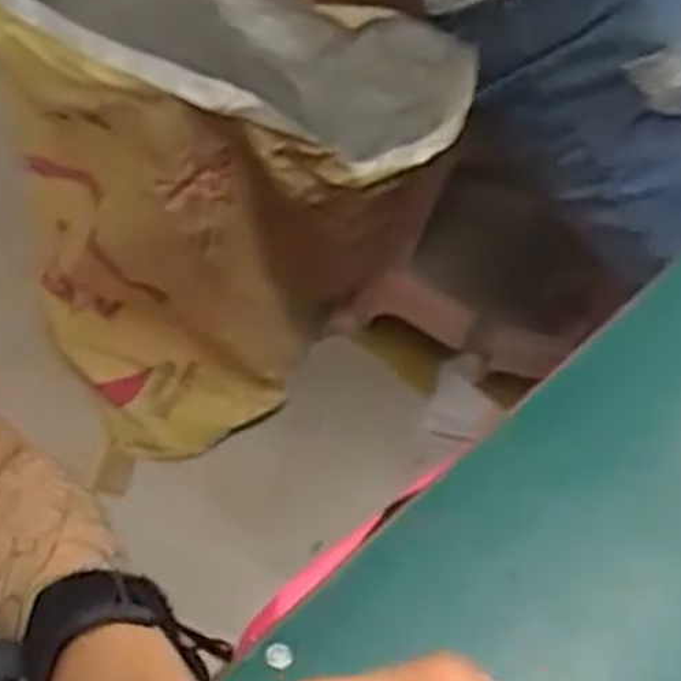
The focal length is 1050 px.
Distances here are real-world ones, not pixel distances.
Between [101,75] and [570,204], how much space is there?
1.316ft

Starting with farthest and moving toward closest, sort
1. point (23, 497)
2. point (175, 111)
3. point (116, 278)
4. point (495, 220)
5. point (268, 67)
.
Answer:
point (495, 220), point (116, 278), point (268, 67), point (175, 111), point (23, 497)

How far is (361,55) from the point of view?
0.928 meters

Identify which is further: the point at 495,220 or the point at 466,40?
the point at 495,220

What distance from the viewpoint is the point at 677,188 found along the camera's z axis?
0.834 meters

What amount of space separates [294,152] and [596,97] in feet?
0.795

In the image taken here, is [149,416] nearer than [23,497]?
No

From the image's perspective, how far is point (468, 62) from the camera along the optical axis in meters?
0.890

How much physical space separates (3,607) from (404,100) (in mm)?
690

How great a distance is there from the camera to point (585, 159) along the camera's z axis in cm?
87.1

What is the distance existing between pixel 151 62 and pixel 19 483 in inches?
19.65

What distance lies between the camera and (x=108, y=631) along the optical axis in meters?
0.292

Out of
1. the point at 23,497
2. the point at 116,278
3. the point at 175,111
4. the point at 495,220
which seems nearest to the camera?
the point at 23,497

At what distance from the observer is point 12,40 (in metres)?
0.854

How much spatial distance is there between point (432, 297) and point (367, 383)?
0.454ft

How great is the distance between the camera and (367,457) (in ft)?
4.294

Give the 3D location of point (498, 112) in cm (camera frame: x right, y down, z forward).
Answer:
(13.5, -19.5, 92.9)

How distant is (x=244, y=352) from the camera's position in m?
1.136

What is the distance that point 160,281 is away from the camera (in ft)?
3.568

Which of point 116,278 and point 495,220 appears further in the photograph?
point 495,220

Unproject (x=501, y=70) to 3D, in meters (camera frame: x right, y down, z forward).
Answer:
(0.133, -0.223, 0.897)

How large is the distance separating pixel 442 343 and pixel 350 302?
0.128 m

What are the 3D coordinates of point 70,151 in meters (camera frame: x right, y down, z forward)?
(-0.284, -0.198, 1.102)
